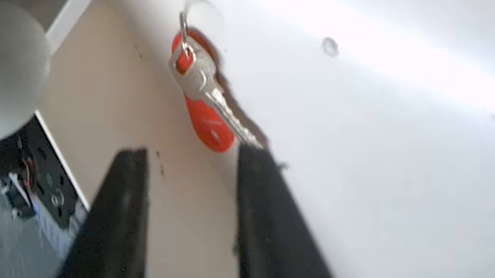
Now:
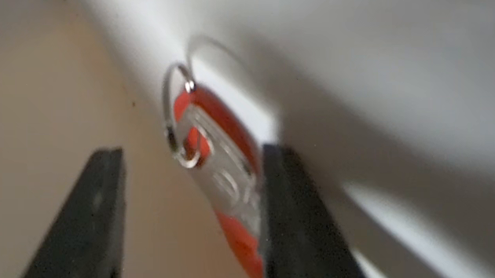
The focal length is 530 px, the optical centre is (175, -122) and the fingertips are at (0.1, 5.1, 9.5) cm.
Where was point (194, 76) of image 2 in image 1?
[187, 21]
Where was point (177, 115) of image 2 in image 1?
[173, 48]
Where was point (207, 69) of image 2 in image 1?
[197, 17]
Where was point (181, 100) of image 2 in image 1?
[177, 36]
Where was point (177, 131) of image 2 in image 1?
[172, 58]
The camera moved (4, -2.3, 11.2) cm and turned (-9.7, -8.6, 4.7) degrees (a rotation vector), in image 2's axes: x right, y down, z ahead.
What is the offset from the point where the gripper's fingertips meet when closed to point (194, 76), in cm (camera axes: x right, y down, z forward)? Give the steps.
In image 1: (187, 21)
Lens distortion: small
Without the rotation = (187, 21) rotated by (9.7, 8.6, -4.7) degrees = (274, -75)
Shift in y = -75 - 76 = -151 px
Pixels from centre = -75 - (-122) = 47 px
Depth = (focal length * move down - pixels from centre * move ahead) / shift = (530 * (-2.3) - 47 * 11.2) / (-151) = (-1219 - 526.4) / (-151) = -1745.4 / (-151) = 11.6 cm
Right of the camera ~ 0.4 cm
Down from the camera ~ 4.1 cm
From the fingertips = (right, down, depth) - fingertips = (0.4, 4.1, 11.6) - (0.1, 5.1, 9.5) = (0.3, -1.0, 2.1) cm
Between the fingers? no
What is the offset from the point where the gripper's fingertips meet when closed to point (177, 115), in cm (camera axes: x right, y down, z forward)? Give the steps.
In image 1: (173, 48)
Lens distortion: small
Without the rotation = (173, 48) rotated by (9.7, 8.6, -4.7) degrees = (262, -49)
Shift in y = -49 - 115 = -164 px
Pixels from centre = -49 - (-122) = 73 px
Depth = (focal length * move down - pixels from centre * move ahead) / shift = (530 * (-2.3) - 73 * 11.2) / (-164) = (-1219 - 817.6) / (-164) = -2036.6 / (-164) = 12.4 cm
Right of the camera ~ 0.0 cm
Down from the camera ~ 5.2 cm
From the fingertips = (right, down, depth) - fingertips = (0.0, 5.2, 12.4) - (0.1, 5.1, 9.5) = (-0.1, 0.1, 2.9) cm
Between the fingers? no
